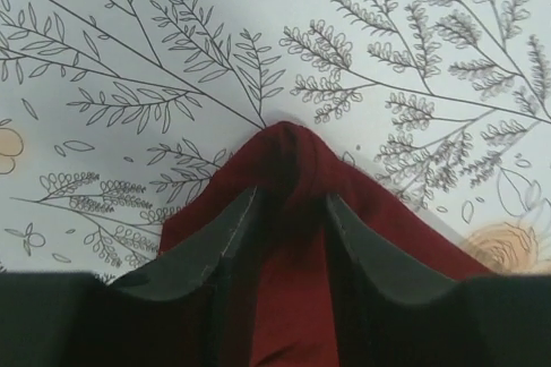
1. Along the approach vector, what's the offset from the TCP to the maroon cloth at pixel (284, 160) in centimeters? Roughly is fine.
1cm
